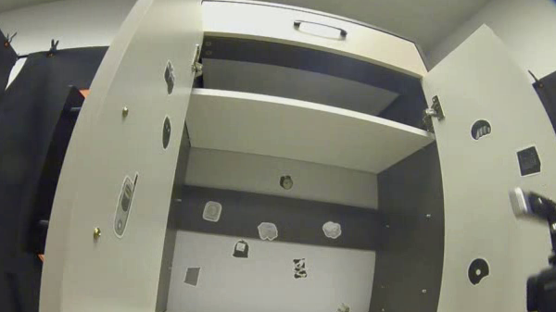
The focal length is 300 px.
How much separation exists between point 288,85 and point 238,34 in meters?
0.222

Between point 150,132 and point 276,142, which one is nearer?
point 150,132

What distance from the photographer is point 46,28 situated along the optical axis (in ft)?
3.723

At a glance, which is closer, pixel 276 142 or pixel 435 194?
pixel 435 194

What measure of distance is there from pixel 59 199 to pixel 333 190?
0.728 m

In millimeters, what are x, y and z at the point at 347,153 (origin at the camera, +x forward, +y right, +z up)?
(748, 179, 14)

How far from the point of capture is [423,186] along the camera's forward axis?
0.606 meters

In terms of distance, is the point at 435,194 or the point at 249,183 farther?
the point at 249,183

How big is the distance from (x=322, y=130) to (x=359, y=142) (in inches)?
3.91

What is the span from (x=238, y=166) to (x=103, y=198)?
605 millimetres

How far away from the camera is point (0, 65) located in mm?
783

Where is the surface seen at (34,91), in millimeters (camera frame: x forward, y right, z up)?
(915, -960, 391)

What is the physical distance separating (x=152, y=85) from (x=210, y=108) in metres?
0.340

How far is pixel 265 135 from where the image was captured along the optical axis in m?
0.705

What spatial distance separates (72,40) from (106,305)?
155.8cm

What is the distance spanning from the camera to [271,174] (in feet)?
2.561

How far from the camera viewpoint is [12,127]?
2.568ft

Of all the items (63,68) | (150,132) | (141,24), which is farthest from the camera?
(63,68)

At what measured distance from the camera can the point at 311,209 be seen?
2.496ft

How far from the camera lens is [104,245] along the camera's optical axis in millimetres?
167

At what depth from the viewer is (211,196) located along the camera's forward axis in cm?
72.0

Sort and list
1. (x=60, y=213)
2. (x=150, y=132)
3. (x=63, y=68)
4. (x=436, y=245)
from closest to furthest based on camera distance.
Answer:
(x=60, y=213) < (x=150, y=132) < (x=436, y=245) < (x=63, y=68)

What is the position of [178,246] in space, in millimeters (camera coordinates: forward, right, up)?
(646, -236, -244)
